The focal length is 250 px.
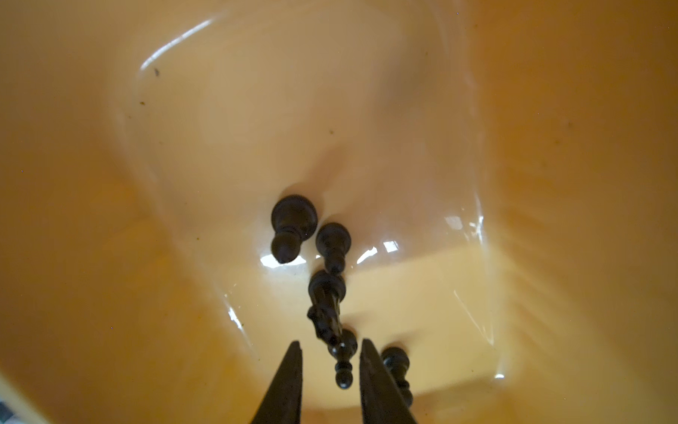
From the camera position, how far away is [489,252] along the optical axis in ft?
0.392

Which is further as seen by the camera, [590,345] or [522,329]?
[522,329]

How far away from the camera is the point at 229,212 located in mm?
108

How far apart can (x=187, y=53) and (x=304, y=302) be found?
11.0cm

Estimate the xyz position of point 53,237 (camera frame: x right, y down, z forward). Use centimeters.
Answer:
(-8.4, 0.7, 7.0)

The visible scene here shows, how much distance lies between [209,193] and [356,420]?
0.489 ft

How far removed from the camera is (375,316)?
0.428 feet

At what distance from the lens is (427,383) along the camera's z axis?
14.8 cm

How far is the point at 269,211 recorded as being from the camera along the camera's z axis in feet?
0.358

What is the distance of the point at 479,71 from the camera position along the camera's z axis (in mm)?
92

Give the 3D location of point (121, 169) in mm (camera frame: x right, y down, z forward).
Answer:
(-86, -16, 95)

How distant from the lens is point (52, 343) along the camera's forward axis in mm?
64

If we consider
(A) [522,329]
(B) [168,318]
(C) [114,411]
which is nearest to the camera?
(C) [114,411]

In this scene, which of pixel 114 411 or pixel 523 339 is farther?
pixel 523 339

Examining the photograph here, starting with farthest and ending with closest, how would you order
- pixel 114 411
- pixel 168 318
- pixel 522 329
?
pixel 522 329, pixel 168 318, pixel 114 411

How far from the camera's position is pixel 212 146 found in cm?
9.9

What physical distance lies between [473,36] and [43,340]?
15.5 centimetres

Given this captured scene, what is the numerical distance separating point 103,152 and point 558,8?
14.6 cm

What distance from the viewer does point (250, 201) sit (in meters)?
0.107

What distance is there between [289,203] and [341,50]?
0.188 feet

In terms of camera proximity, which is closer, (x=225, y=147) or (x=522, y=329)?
(x=225, y=147)

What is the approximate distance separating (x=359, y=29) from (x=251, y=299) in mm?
119

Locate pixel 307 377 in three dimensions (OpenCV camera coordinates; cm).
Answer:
(-1.8, 8.7, 14.2)
